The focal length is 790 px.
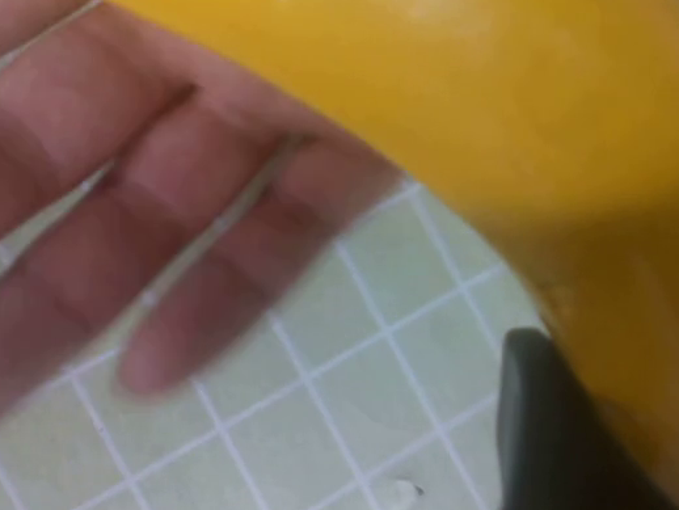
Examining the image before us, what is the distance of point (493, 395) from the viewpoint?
0.342 m

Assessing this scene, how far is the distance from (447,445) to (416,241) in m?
0.087

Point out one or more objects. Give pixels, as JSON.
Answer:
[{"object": "banana", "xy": [471, 64]}]

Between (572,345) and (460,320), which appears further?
(460,320)

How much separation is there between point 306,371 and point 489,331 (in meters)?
0.082

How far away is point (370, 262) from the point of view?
336mm

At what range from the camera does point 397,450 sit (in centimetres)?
33.3

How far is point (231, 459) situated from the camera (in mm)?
322

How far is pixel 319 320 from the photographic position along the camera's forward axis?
33.1 centimetres

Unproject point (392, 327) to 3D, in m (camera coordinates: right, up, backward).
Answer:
(0.023, -0.031, -0.336)

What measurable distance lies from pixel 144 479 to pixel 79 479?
0.024m

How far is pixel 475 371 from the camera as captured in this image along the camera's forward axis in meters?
0.341

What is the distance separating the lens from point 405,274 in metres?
0.339

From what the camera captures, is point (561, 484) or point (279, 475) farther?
point (279, 475)

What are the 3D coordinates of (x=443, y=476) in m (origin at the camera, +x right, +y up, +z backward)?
(0.044, -0.093, -0.335)

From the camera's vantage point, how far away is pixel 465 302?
34.3 cm

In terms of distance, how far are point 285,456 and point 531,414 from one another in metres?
0.247

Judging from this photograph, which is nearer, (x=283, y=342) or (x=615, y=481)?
(x=615, y=481)
